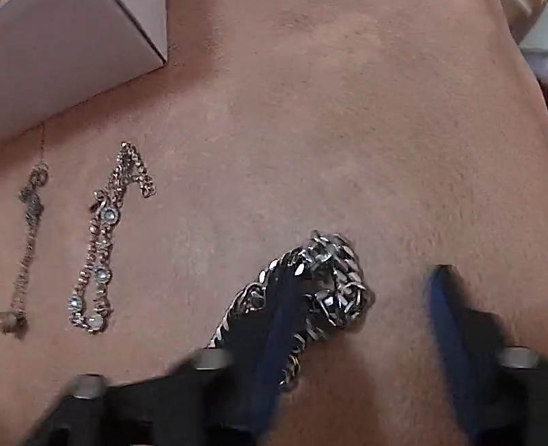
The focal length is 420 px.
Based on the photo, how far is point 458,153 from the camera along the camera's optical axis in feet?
0.43

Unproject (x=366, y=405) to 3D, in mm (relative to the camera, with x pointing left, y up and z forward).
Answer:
(-26, -58, 122)

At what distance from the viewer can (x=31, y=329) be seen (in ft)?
0.53

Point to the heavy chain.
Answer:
(322,282)

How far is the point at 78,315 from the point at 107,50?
0.347ft

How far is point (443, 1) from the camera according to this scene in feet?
0.48

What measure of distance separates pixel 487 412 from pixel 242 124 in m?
0.13

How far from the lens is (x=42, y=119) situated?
0.18m

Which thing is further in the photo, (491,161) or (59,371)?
(59,371)

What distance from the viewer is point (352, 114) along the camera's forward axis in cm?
14.4

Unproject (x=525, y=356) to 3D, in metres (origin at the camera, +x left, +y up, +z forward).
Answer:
(-0.049, -0.029, 0.072)

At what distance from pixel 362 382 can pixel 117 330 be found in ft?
0.30

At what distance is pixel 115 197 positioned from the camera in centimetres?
16.2

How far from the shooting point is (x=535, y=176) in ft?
0.40

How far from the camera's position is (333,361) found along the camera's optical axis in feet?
0.42

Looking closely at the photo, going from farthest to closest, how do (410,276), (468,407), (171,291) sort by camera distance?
1. (171,291)
2. (410,276)
3. (468,407)

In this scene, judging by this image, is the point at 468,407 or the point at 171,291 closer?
the point at 468,407

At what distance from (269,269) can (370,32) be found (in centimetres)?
9.8
